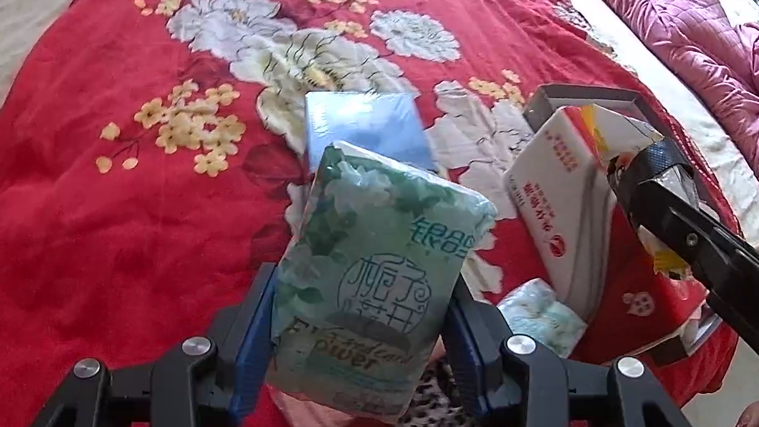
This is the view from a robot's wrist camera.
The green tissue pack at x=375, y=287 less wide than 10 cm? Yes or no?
Yes

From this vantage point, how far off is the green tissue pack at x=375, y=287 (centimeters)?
About 9.7 cm from the camera.

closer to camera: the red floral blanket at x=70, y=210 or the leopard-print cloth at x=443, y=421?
Pretty sure it's the leopard-print cloth.

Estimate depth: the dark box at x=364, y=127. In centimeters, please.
That's 23.7 cm.

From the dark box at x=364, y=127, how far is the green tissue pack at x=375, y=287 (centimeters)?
That's roughly 15.2 cm.

